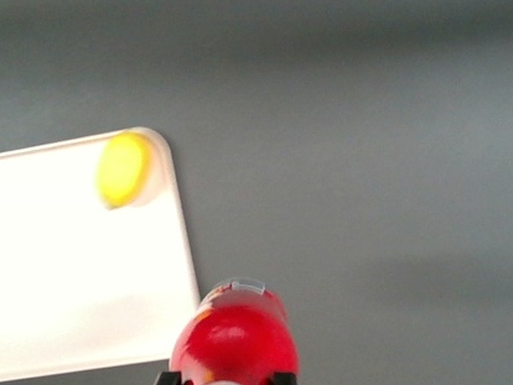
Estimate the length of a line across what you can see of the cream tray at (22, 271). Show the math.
True span ≈ 26.7 cm
Opposite edges: (4, 153), (46, 374)
Span in the image = √((46 − 4)² + (374 − 153)²) = 225 px
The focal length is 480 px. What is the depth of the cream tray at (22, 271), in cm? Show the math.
Distance from the camera = focal length × true span / span in the image = 480 × 26.7 / 225 = 57.0 cm
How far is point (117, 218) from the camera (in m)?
0.543
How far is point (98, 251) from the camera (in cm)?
55.0
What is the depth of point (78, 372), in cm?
57.4
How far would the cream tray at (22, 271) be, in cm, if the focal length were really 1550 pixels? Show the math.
Distance from the camera = focal length × true span / span in the image = 1550 × 26.7 / 225 = 183.9 cm
